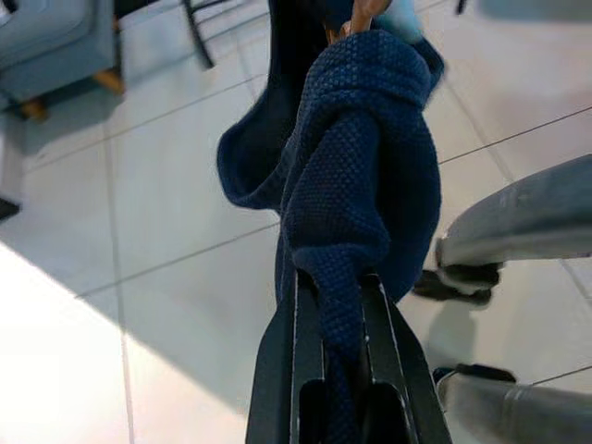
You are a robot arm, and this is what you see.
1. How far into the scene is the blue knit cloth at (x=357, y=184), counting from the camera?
84 mm
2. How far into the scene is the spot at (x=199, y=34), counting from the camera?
1243 mm
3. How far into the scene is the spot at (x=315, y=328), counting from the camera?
73 mm
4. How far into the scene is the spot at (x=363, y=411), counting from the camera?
67 mm
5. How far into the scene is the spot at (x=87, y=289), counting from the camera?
1022 mm
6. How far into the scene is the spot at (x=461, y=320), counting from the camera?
834 mm
